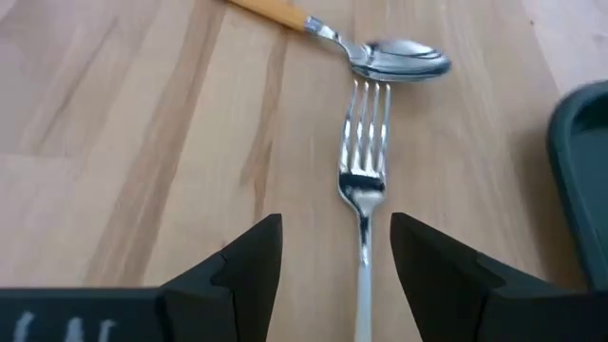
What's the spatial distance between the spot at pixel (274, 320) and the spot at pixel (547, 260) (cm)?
13.8 cm
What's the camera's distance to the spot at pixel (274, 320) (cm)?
13.3 cm
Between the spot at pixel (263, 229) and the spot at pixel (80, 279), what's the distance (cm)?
10.6 cm
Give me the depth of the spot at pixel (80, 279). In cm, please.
13.7 cm
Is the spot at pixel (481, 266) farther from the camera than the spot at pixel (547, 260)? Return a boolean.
False
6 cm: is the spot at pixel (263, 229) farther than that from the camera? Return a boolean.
True
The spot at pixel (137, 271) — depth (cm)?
14.0 cm
